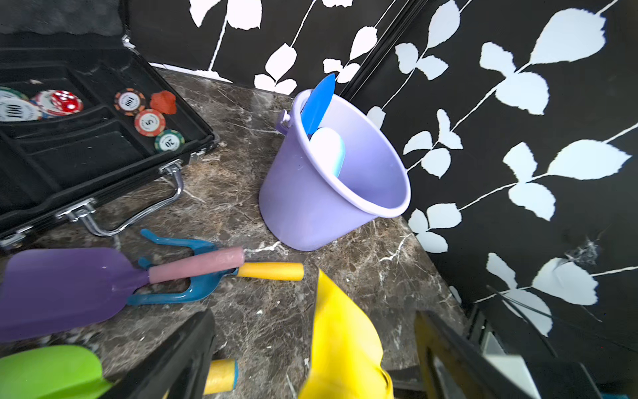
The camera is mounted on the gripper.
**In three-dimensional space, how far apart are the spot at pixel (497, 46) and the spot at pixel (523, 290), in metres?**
About 0.559 m.

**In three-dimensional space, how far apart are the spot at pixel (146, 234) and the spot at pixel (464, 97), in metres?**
About 0.736 m.

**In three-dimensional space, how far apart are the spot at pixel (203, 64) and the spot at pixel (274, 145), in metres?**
About 0.231 m.

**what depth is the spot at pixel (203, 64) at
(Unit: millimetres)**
Looks like 499 mm.

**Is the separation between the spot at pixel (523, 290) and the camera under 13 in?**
no

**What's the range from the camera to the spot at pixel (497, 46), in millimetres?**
Its depth is about 529 mm.

